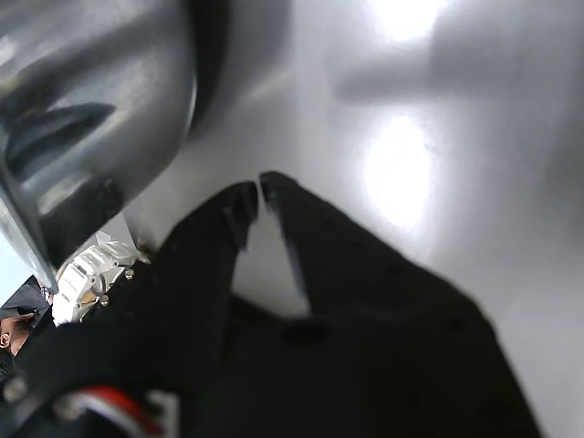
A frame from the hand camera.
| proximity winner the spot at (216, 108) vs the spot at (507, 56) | spot at (507, 56) |
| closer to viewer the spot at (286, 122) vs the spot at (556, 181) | spot at (556, 181) |
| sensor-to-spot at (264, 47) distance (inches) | 5.3 |
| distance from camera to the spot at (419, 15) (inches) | 3.7 |
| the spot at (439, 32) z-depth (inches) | 3.7 |
